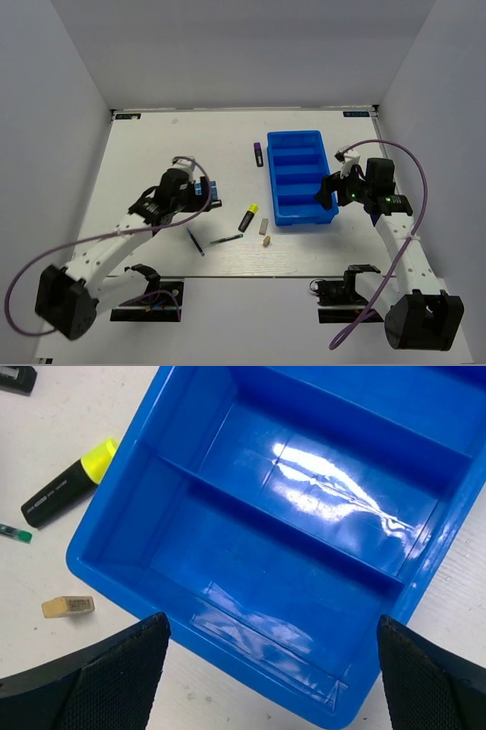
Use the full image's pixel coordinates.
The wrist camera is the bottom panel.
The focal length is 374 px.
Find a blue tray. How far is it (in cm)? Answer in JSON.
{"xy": [268, 576], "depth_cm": 29.0}
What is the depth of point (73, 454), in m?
0.327
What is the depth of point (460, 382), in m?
0.270
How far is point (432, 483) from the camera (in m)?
0.265
